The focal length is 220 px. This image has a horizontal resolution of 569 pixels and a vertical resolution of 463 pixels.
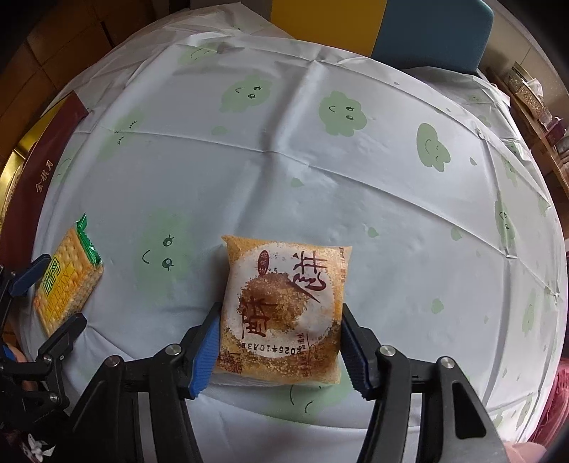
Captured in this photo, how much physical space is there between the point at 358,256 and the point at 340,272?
3.3 centimetres

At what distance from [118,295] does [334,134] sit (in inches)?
8.05

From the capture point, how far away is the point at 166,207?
13.6cm

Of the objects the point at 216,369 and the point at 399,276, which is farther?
the point at 399,276

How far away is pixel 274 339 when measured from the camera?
9.6 cm

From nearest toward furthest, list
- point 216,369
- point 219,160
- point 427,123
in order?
point 216,369
point 219,160
point 427,123

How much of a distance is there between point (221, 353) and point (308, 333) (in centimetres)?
4.4

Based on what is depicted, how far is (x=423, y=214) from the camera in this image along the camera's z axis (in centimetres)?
14.2

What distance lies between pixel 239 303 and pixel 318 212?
7.7cm

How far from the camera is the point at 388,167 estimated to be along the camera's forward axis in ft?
0.498

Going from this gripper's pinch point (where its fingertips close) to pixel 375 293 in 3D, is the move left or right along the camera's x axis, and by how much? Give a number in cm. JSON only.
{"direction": "right", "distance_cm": 5.9}

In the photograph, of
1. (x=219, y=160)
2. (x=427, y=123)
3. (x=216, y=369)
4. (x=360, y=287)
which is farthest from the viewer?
(x=427, y=123)

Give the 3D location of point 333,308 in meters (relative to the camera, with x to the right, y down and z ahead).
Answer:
(0.026, 0.029, 0.100)

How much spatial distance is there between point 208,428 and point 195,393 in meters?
0.071

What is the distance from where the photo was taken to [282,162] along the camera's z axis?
0.485 feet

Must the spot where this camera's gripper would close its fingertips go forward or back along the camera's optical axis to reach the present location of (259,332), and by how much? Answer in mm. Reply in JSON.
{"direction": "back", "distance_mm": 33}

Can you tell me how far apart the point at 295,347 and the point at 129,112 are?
26.9 centimetres

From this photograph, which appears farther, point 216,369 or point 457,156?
point 457,156

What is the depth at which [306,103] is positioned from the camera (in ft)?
0.546

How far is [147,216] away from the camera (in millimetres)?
134

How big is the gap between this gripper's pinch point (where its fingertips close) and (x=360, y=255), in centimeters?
6.0

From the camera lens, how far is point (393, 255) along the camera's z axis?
0.133m

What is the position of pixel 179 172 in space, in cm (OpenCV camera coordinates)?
(-7.4, -5.6, 14.4)

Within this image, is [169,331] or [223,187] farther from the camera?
[223,187]

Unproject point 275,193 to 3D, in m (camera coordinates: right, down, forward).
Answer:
(-0.003, -0.036, 0.141)

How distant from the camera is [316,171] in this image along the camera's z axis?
14.7cm

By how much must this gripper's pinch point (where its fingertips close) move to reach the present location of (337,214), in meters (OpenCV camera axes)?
(0.037, -0.059, 0.010)
